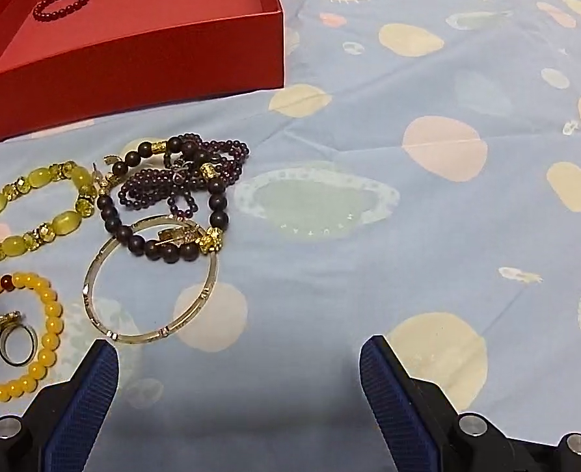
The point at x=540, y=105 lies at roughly 218 mm from the camera.
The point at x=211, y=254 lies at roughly 166 mm from the camera.
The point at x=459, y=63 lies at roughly 233 mm from the camera.
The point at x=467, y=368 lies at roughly 139 mm from the camera.
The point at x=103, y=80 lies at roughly 189 mm from the camera.
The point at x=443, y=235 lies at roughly 170 mm from the camera.
